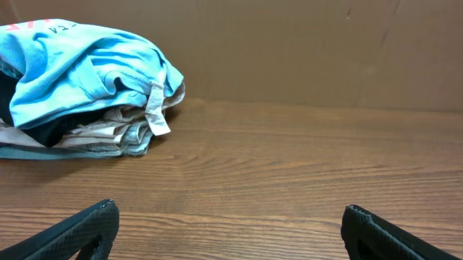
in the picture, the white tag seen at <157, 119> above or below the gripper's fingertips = above
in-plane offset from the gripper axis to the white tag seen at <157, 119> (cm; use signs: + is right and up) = (-13.5, -9.6)
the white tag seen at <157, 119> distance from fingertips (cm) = 35.8
